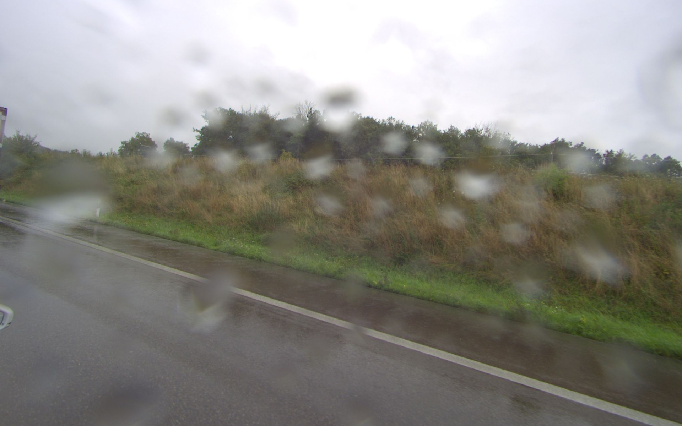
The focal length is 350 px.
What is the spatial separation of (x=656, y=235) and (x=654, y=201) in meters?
2.02

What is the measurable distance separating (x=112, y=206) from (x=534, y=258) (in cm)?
2397

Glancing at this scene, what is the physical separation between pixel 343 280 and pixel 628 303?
24.2ft

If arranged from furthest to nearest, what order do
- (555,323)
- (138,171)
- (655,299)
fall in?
1. (138,171)
2. (655,299)
3. (555,323)

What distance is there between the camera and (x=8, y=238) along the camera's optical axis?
1366cm

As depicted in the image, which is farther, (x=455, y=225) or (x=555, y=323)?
(x=455, y=225)

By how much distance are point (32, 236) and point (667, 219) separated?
888 inches

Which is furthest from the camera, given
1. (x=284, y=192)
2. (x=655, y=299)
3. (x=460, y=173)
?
(x=284, y=192)

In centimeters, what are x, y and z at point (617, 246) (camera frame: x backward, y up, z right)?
(-1068, -72, 838)

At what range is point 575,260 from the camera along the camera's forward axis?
32.9ft

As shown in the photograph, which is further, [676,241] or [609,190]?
[609,190]

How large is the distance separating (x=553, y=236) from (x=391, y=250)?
505 cm

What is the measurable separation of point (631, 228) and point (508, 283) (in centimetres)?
425

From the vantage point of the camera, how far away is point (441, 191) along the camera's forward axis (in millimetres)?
15336

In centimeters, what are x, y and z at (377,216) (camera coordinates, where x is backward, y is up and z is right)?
(-1454, 26, 144)

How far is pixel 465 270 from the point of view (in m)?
11.3

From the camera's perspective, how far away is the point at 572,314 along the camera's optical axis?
24.9ft

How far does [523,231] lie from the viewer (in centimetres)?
1117

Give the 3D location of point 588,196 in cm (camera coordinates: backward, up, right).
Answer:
(-1343, 96, 941)

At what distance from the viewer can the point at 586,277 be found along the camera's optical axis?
981cm

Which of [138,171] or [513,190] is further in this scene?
[138,171]

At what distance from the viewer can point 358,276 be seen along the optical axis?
9.53m

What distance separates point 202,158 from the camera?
26.6 meters
